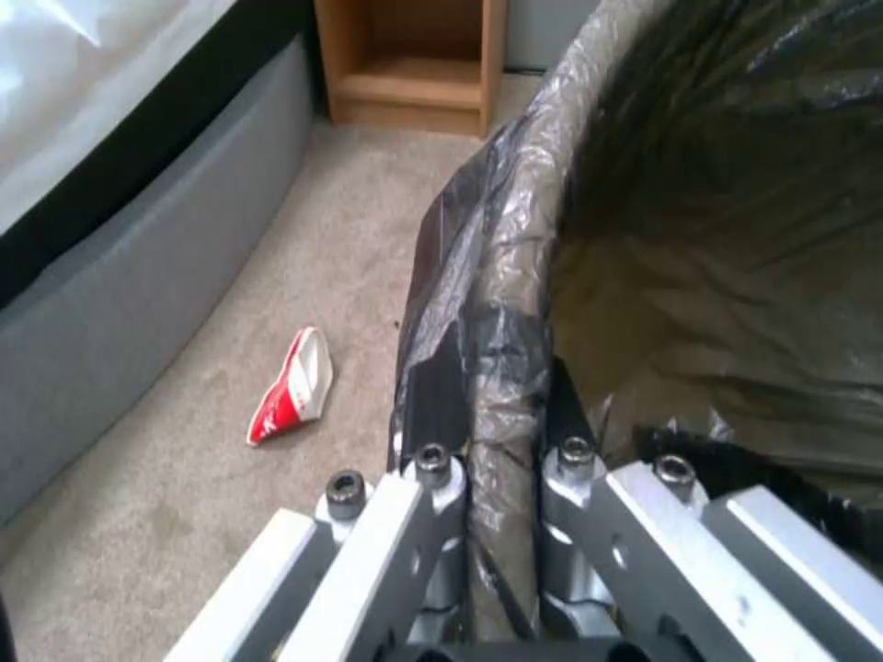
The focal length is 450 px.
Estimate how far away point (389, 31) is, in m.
1.302
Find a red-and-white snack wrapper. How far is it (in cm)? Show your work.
Location: (292, 403)
Edge pixels: (275, 382), (322, 406)
Size in the image = √((322 − 275)² + (406 − 382)²) = 53 px
Actual size ≈ 7.0 cm
Depth = focal length × actual size ÷ size in the image = 450 × 7.0 ÷ 53 = 59.4 cm
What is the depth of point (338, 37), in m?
1.092
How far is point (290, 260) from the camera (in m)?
0.845
